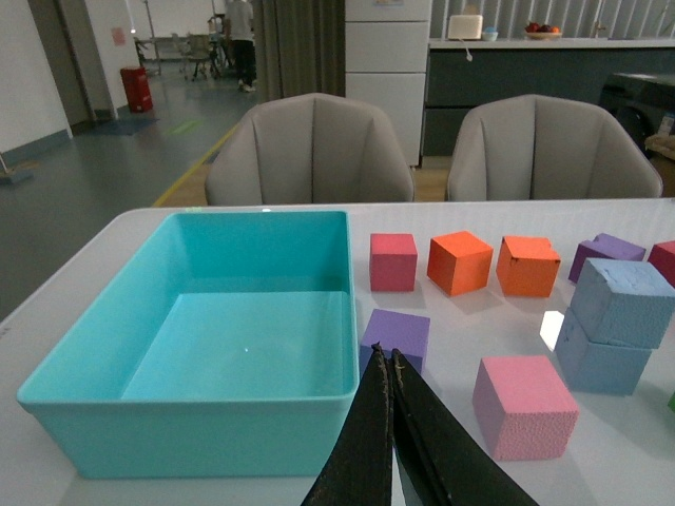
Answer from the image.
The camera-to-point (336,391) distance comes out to 41.7 centimeters.
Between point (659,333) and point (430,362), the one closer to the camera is point (659,333).
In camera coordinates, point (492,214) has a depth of 79.9 centimeters.
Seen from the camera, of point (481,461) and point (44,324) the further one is point (44,324).
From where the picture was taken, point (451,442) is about 6.9 centimeters away.
